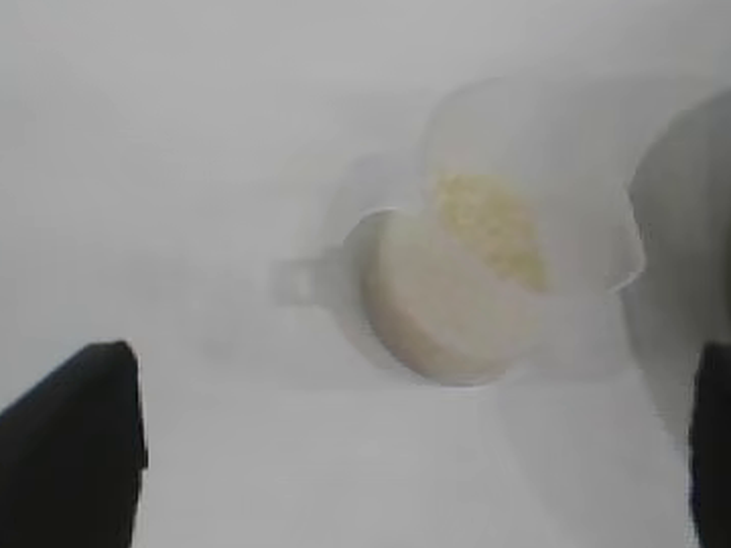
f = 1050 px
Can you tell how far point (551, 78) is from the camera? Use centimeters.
42.8
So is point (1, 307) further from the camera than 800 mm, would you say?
no
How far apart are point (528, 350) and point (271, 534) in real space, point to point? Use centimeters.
10.8
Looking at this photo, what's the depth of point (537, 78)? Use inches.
16.7
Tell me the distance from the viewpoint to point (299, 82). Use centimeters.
38.6
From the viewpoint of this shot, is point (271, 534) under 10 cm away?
no
